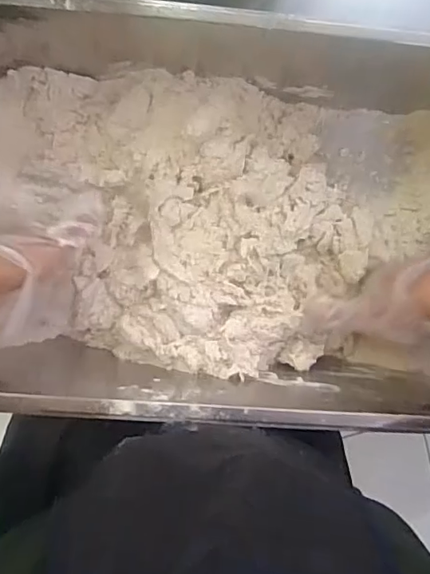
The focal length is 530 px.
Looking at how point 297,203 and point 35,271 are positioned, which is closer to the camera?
point 35,271

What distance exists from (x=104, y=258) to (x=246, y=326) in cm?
16.0

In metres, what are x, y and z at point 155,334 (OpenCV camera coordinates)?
(-0.056, 0.042, 0.500)

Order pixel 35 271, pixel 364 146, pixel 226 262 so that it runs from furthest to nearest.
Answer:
1. pixel 364 146
2. pixel 226 262
3. pixel 35 271

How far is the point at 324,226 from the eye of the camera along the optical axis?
1.670ft

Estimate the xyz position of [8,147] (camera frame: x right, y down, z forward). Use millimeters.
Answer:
(-211, -146, 531)

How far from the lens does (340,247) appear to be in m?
0.52

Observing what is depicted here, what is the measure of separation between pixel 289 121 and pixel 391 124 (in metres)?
0.11

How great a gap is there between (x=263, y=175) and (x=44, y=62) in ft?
0.80

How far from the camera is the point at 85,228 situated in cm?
48.2

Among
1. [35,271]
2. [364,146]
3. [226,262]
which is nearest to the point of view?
[35,271]

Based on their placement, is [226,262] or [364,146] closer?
[226,262]

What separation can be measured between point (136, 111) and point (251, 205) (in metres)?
0.15

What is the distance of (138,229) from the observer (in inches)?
20.51

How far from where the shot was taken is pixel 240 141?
0.51m

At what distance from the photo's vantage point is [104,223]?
538mm

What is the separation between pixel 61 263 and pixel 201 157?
16.8cm

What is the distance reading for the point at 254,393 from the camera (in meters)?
0.50

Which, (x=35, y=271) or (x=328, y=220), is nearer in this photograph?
(x=35, y=271)

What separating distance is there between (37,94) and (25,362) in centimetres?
26.8

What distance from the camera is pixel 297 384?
496 millimetres

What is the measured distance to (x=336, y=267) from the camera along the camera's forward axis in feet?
1.75

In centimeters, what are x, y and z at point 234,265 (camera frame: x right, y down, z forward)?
(1.9, -2.3, 50.2)
